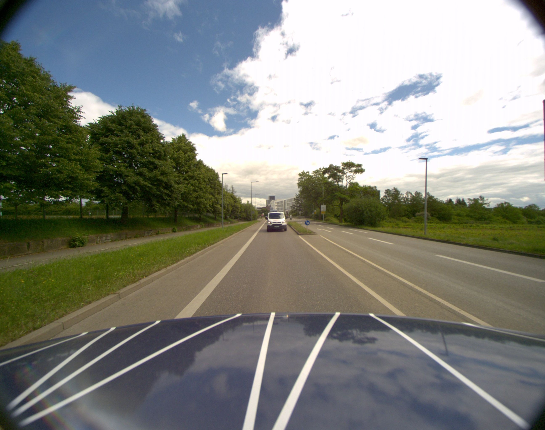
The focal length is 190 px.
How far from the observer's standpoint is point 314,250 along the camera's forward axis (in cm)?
863

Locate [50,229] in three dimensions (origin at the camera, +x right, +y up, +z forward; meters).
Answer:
(-14.12, -0.79, 12.11)

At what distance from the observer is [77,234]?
13.0m

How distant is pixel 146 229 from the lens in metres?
19.9

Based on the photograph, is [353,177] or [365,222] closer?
[365,222]

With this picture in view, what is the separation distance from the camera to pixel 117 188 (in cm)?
1496

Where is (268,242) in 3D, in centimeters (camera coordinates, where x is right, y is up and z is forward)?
(-32, -160, 1219)

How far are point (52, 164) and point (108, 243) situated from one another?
711 centimetres

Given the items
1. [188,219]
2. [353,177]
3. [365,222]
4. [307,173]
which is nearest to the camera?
[365,222]

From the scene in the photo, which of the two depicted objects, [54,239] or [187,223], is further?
[187,223]

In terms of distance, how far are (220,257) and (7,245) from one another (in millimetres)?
10712

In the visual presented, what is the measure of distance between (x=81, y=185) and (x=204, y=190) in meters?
15.9

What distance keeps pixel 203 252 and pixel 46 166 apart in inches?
327

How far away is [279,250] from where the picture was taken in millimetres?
8801

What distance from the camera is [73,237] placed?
40.4 feet

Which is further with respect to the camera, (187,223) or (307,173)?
(307,173)

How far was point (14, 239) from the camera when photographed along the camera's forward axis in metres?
9.96

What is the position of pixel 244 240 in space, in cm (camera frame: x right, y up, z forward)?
(-214, -165, 1378)

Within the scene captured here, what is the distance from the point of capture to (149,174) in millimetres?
16283

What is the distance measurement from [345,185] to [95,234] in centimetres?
3379

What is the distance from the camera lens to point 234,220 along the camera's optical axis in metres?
57.1

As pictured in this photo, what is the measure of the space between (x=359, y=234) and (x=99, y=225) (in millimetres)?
21584

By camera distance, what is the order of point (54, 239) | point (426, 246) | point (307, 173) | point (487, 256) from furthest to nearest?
1. point (307, 173)
2. point (54, 239)
3. point (426, 246)
4. point (487, 256)
